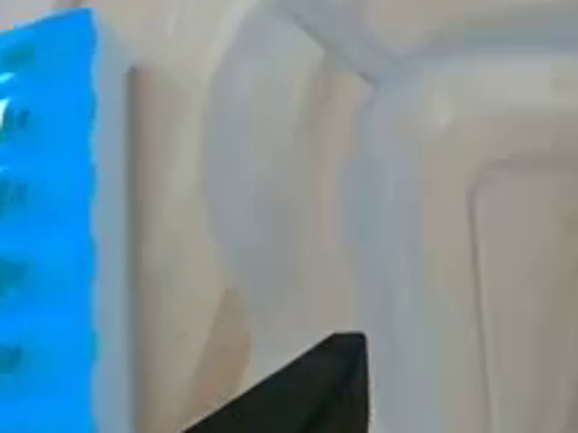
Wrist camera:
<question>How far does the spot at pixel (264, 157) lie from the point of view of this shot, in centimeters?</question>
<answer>29.1 cm.</answer>
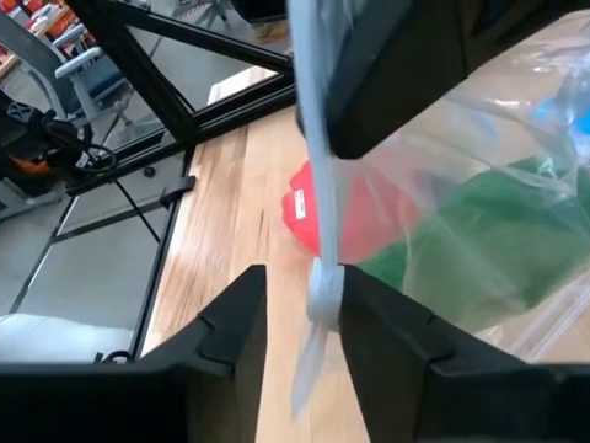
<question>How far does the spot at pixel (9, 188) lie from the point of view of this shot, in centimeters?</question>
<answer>286.2 cm.</answer>
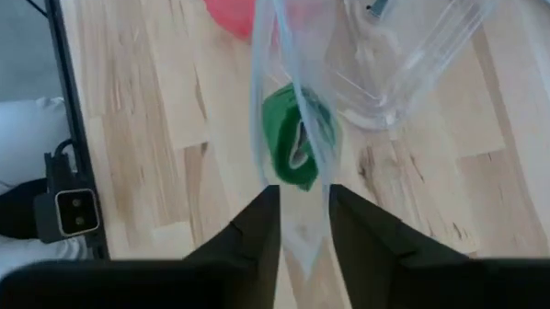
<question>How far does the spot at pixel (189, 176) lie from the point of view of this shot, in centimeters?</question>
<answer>31.1 cm.</answer>
